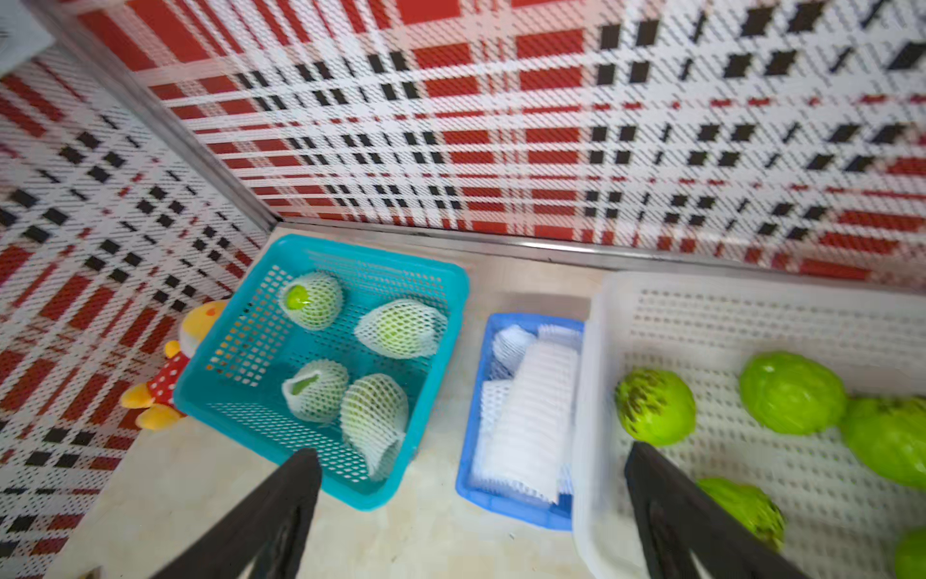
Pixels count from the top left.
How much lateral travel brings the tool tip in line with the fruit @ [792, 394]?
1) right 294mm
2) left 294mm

1

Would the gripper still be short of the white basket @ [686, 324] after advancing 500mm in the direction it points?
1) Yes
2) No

2

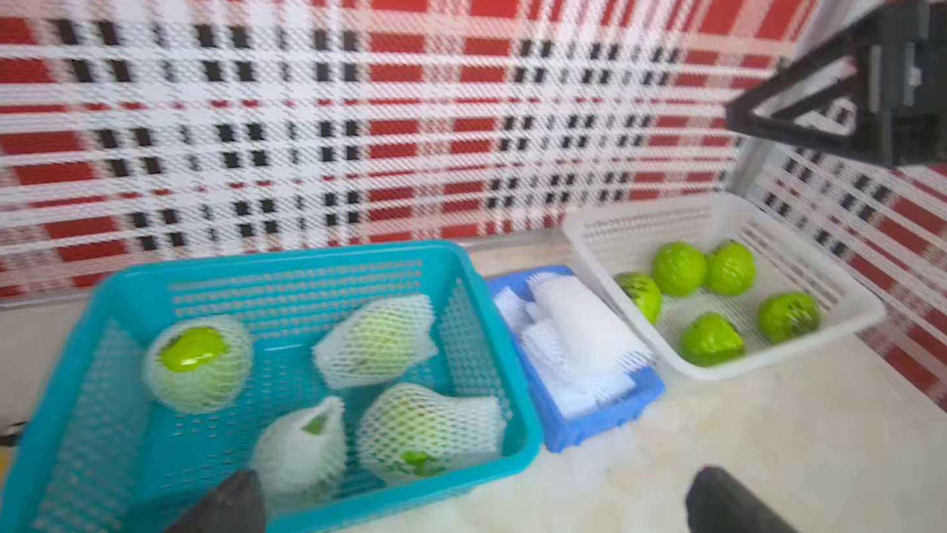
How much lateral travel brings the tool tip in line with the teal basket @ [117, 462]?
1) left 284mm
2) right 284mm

1

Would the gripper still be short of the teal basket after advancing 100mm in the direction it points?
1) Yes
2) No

1

